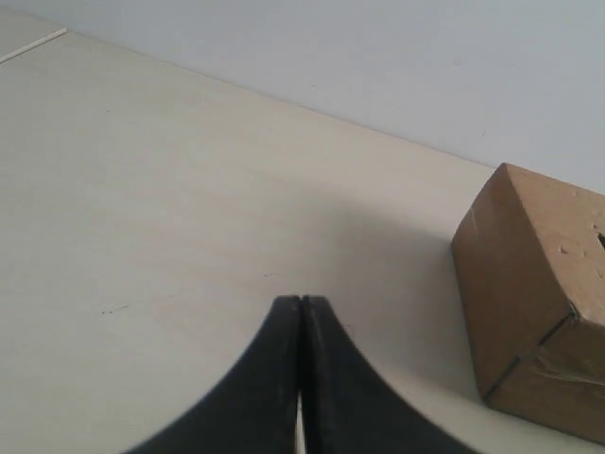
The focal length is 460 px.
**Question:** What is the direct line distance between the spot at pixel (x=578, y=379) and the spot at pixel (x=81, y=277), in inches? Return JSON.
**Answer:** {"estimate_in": 12.5}

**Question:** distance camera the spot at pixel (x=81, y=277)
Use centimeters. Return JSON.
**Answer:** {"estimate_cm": 31.3}

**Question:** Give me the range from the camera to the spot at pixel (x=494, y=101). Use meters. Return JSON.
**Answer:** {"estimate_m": 0.608}

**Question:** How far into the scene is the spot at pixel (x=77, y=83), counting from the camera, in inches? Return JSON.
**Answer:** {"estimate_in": 20.4}

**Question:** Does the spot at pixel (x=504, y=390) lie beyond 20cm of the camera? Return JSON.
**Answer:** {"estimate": true}

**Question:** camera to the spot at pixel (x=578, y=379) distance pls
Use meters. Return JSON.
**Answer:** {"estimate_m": 0.280}

